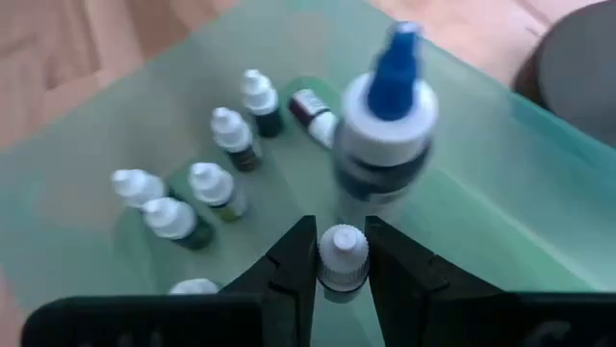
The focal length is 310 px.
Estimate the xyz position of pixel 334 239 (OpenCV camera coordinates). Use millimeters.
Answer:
(6, 18, 90)

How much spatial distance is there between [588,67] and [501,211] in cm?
9.7

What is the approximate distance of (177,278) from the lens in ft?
0.549

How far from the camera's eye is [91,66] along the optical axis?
0.799 ft

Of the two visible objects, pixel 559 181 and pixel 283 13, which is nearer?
pixel 559 181

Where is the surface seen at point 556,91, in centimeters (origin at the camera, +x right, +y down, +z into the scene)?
(13.4, -4.6, 17.2)

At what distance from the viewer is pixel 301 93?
19.0cm

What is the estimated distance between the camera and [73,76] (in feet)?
0.790

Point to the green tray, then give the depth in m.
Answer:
[500, 183], 0.177 m

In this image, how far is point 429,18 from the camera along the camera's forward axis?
9.42 inches

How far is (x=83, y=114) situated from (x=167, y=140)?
7.4 cm

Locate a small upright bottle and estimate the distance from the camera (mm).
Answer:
(343, 255), 87 mm

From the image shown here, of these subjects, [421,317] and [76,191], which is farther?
[76,191]

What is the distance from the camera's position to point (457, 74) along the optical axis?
21.4 centimetres

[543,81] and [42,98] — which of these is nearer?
[543,81]

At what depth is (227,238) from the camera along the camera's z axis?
0.175 metres

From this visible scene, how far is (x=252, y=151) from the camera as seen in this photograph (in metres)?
0.181

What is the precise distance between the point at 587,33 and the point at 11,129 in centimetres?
38.7

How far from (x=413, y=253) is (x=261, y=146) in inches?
5.56
